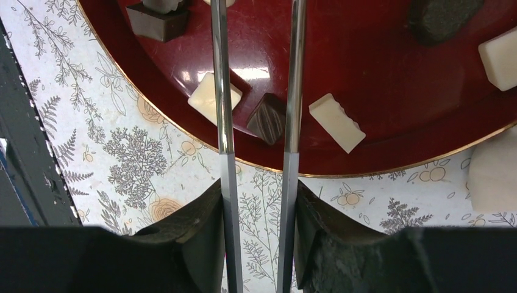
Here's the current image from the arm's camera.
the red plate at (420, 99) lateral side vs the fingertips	right
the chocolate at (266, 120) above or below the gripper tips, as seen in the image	above
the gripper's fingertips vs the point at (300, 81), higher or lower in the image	lower
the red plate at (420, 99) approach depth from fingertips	4 cm
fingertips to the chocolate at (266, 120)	4 cm
